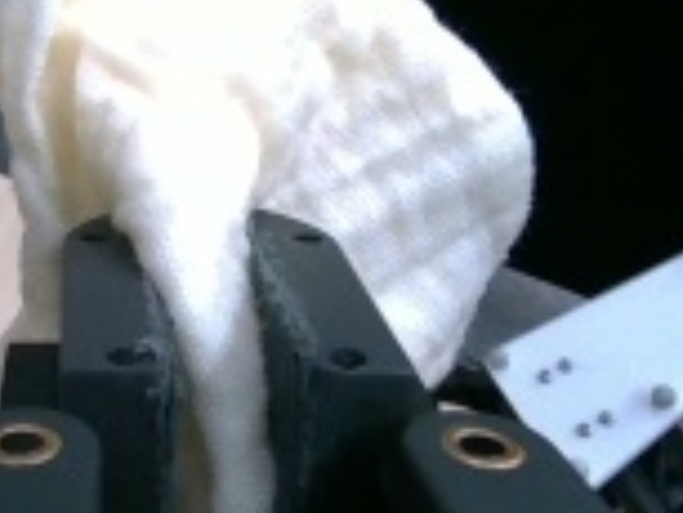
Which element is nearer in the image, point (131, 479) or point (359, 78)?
point (131, 479)

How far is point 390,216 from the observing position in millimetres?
126

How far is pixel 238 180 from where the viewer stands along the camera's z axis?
0.348 feet

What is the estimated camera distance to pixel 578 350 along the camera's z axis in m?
0.317

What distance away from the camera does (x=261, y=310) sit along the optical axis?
0.093 metres

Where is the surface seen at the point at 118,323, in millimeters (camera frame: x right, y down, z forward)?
(-19, 6, 83)

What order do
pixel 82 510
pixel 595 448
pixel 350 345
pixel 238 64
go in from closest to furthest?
1. pixel 82 510
2. pixel 350 345
3. pixel 238 64
4. pixel 595 448

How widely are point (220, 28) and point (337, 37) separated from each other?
0.017 m

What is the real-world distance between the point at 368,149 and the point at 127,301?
0.158ft

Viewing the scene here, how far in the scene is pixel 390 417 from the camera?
81 mm

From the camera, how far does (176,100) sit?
10.8 cm

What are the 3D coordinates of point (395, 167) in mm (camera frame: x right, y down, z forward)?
(6, -11, 127)

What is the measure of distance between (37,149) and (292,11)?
0.122 feet

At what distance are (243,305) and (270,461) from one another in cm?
1.5

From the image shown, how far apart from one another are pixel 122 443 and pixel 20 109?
0.170 feet

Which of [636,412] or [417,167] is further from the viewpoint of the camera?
[636,412]

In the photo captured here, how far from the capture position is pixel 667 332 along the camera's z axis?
0.316m

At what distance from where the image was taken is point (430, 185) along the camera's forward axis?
128 millimetres

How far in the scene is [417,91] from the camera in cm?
12.8

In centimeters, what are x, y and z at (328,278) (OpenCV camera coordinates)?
(-0.2, 0.2, 9.3)

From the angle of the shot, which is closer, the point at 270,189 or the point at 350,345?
the point at 350,345

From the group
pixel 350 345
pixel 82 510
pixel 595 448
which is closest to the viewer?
pixel 82 510

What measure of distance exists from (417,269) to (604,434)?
0.201 metres
